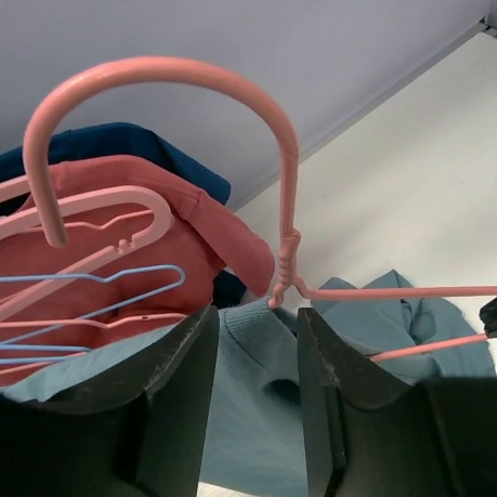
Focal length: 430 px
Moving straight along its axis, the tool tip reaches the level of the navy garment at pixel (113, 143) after 28 cm.
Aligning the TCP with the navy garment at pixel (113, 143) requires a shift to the left.
